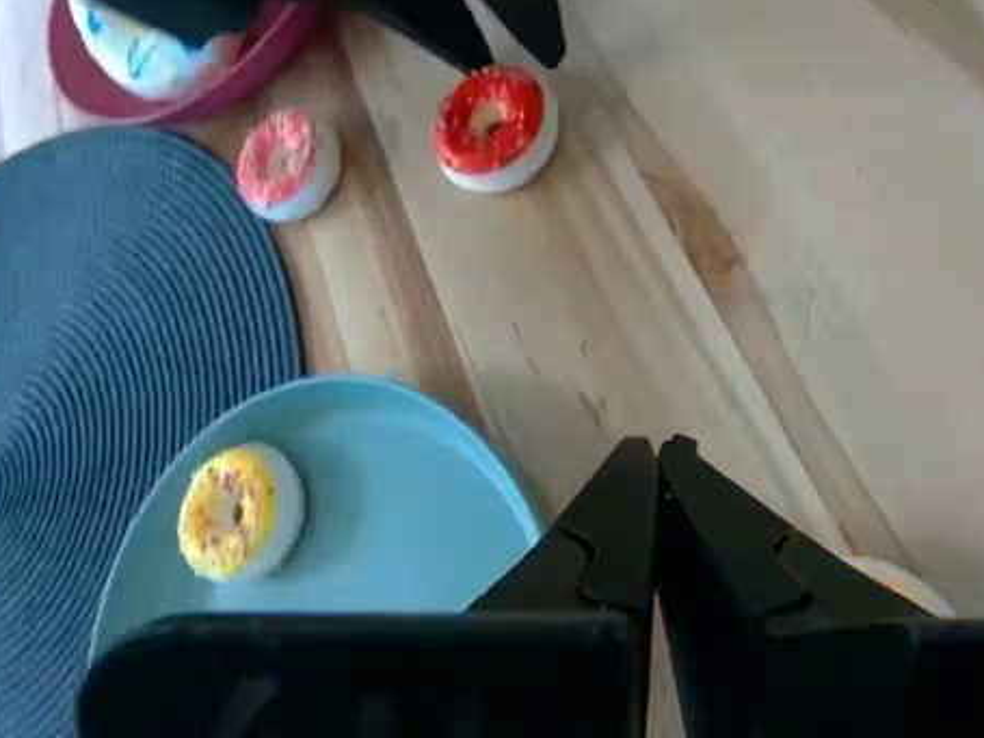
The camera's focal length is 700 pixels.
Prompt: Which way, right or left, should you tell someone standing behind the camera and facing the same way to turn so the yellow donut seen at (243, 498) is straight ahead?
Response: left

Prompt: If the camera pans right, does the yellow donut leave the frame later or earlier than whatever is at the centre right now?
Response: earlier

